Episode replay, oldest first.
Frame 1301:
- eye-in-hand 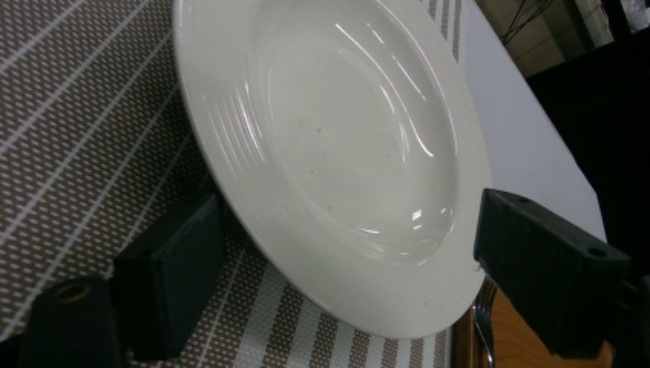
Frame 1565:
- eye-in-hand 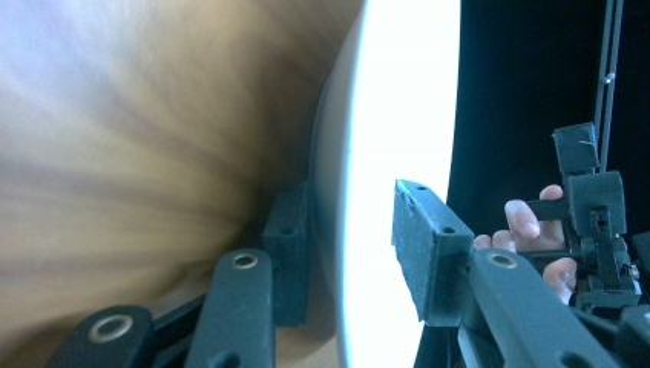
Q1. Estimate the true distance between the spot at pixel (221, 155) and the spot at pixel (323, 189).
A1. 2.6 cm

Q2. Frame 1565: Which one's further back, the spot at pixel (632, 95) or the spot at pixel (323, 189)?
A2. the spot at pixel (632, 95)

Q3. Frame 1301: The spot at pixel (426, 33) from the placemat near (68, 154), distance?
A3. 21.0 cm

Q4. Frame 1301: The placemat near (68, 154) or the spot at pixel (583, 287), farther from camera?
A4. the placemat near (68, 154)

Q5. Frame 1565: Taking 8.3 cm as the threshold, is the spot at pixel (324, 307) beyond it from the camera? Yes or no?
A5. yes

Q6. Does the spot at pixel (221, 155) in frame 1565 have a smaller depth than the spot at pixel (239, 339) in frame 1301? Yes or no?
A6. yes

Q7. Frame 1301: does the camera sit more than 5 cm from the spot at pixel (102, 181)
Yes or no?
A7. yes

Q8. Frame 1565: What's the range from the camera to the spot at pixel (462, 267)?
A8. 7.2 cm

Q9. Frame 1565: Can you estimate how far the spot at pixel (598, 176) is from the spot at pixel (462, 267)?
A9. 17.7 cm

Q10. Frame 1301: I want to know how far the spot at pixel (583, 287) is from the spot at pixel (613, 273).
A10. 0.6 cm

